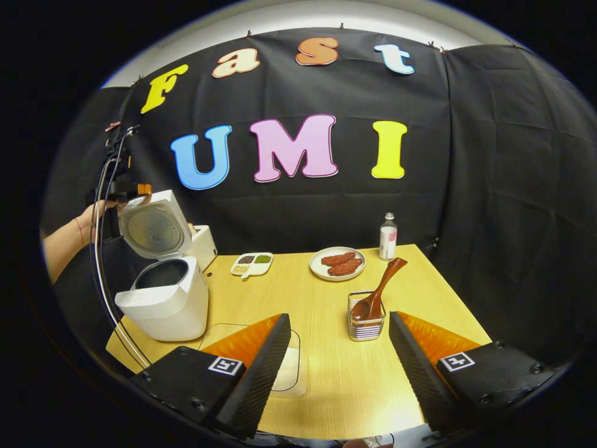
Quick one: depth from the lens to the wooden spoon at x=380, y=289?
It's about 0.38 m away.

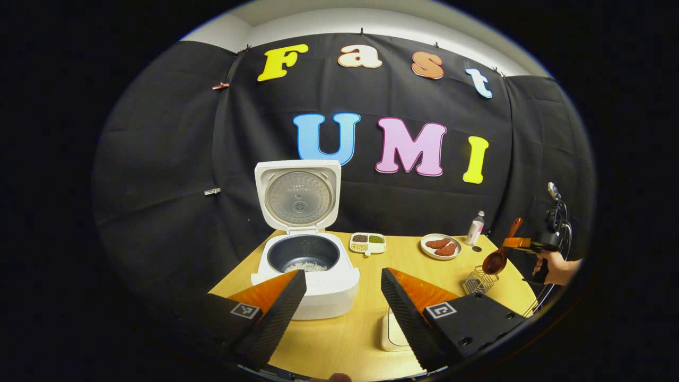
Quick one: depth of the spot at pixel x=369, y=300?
It's about 0.40 m away.

